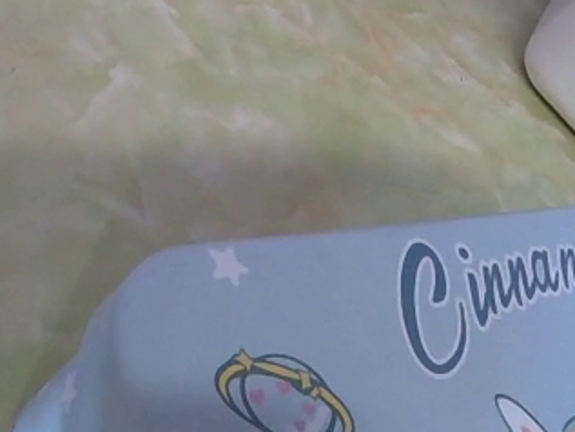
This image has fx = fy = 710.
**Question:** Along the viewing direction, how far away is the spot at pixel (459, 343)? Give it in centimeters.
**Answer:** Approximately 12.4 centimeters

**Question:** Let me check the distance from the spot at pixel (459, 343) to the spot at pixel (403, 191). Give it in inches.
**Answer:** Approximately 5.3 inches

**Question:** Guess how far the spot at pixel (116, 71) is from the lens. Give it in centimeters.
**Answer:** Approximately 20.7 centimeters

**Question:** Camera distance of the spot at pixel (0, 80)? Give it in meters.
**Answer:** Approximately 0.183 meters

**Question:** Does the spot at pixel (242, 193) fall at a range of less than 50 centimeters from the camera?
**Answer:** Yes

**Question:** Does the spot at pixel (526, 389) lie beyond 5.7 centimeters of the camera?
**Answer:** Yes

